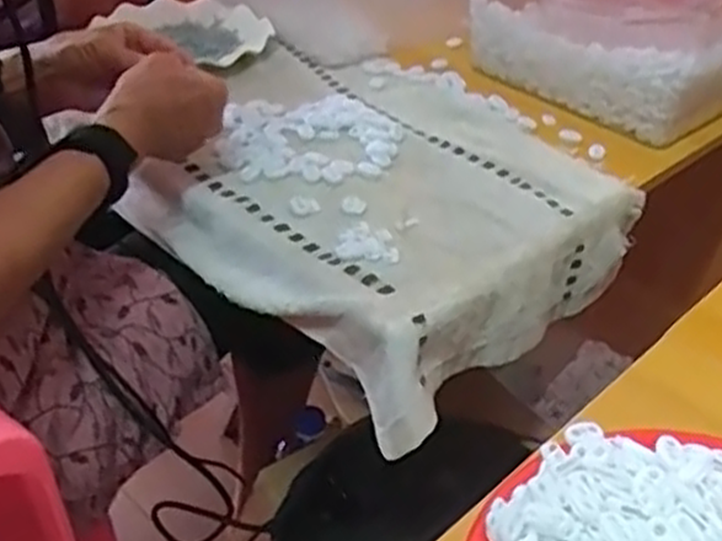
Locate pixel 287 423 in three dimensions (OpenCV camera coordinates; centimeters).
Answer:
(-7.5, 15.6, 90.2)

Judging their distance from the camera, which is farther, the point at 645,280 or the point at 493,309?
the point at 645,280

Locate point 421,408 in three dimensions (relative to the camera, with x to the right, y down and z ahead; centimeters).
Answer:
(4.1, 9.2, 58.5)

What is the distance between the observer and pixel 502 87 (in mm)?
871

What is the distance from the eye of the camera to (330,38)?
34.82 inches

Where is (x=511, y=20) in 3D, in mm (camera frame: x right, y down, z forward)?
(145, -243, 832)

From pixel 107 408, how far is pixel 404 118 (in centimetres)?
36.0

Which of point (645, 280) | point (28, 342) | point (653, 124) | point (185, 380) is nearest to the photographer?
point (28, 342)

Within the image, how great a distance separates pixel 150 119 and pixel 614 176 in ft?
1.271

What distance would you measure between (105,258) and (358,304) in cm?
23.0

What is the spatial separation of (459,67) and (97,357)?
1.559 ft

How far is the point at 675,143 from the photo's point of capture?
77.6 centimetres

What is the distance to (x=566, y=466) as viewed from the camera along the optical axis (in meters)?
0.445

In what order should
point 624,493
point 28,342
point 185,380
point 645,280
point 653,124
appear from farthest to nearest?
point 645,280
point 653,124
point 185,380
point 28,342
point 624,493

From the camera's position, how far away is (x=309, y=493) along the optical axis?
76.5cm

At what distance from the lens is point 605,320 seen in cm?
108.1

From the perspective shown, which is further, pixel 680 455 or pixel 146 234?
pixel 146 234

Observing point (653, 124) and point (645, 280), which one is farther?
point (645, 280)

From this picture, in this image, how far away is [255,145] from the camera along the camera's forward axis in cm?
75.4

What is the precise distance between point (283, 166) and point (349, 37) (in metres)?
0.237

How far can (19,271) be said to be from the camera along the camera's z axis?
0.536 metres

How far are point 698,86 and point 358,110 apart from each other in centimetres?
30.8

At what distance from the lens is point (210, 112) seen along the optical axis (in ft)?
2.184
